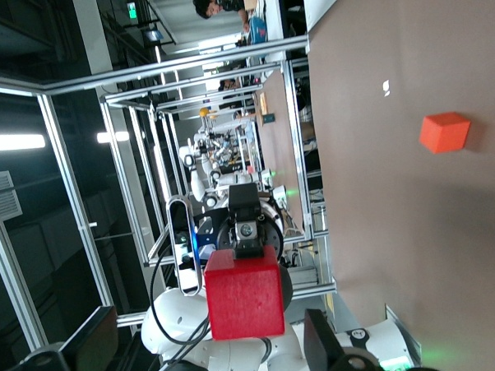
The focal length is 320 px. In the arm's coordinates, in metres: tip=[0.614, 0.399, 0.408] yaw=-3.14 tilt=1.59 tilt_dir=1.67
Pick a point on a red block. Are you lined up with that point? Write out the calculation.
Red block: pixel (243, 287)
Going straight down, the gripper lands: right of the image
Error right in the image: about 0.018 m (measured parallel to the ground, though from here the point appears left of the landing spot)
Error up in the image: about -0.055 m
Image right, in the arm's axes = (cos(yaw), sin(yaw)) = (cos(-3.14), sin(-3.14)) = (-1.000, -0.002)
Image up, in the arm's axes = (-sin(yaw), cos(yaw)) = (0.002, -1.000)
Move = error right * image right + error up * image up = 0.018 * (-1.000, -0.002) + (-0.055) * (0.002, -1.000) = (-0.018, 0.055) m
Goal = tip + move = (0.614, 0.399) + (-0.018, 0.055) = (0.596, 0.454) m
Length of the move = sqrt((-0.018)^2 + 0.055^2) = 0.058 m
Lined up (within 0.02 m)? 0.058 >= 0.02, so no
